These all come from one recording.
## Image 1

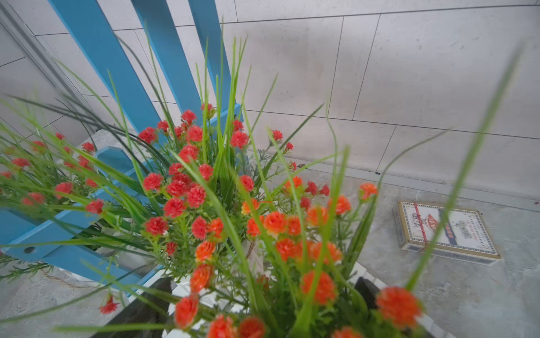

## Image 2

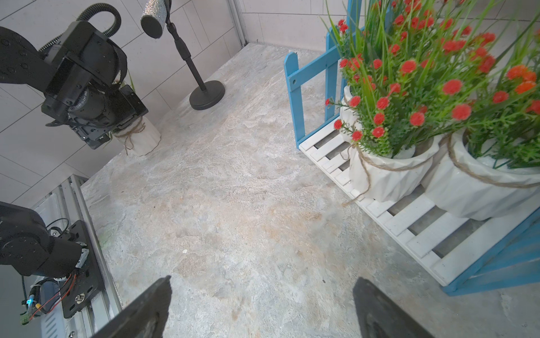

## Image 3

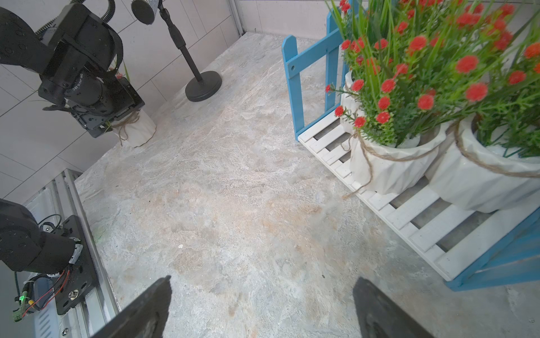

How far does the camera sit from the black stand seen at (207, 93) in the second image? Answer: 608 millimetres
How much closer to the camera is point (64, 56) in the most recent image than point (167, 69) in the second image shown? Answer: 366 millimetres
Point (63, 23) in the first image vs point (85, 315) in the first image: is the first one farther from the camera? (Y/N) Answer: N
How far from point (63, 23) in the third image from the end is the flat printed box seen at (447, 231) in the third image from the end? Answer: 374 millimetres
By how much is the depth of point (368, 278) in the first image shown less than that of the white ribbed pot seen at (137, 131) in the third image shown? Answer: 293 millimetres
